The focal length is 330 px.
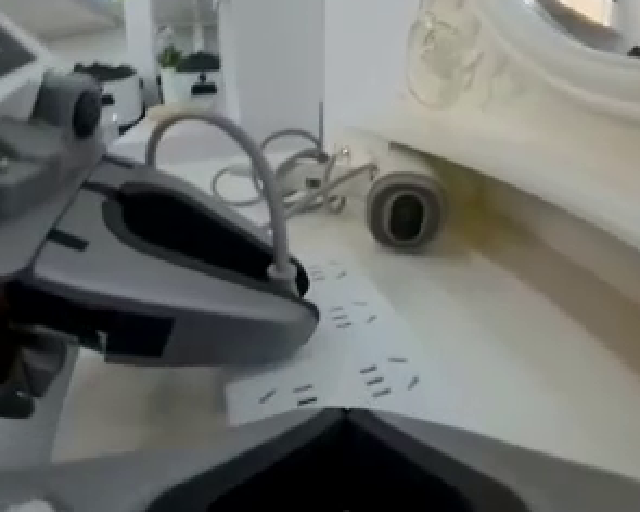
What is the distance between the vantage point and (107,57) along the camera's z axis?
2.763m

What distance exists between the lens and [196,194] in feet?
0.486

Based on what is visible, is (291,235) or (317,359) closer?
(317,359)

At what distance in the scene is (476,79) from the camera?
33.5 cm

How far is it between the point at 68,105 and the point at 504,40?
1.214 ft

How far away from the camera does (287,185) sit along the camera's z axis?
0.330 m

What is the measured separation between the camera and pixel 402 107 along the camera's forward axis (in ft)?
1.604

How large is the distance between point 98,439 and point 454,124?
462mm

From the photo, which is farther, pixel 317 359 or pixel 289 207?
pixel 289 207

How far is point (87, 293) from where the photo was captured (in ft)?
0.265

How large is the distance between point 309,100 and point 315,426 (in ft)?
3.203

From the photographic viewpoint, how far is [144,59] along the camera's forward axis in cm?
209.6

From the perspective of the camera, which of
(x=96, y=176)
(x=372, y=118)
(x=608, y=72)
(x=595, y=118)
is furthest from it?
(x=372, y=118)

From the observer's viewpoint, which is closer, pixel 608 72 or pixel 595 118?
pixel 608 72

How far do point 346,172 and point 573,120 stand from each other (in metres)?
0.220

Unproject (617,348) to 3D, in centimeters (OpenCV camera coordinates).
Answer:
(19.7, 6.5, 16.6)

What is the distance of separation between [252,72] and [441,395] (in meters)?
0.938

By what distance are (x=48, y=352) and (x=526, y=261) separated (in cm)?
33.6

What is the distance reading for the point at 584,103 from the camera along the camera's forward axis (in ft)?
0.696

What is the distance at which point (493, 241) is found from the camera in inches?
11.70

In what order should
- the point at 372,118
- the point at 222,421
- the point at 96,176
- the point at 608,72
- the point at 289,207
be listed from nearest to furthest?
the point at 96,176 < the point at 222,421 < the point at 608,72 < the point at 289,207 < the point at 372,118

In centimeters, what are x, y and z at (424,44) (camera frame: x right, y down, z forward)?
(14.0, -29.2, 38.6)

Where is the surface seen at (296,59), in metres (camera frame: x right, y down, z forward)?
(-0.076, -0.564, 0.852)
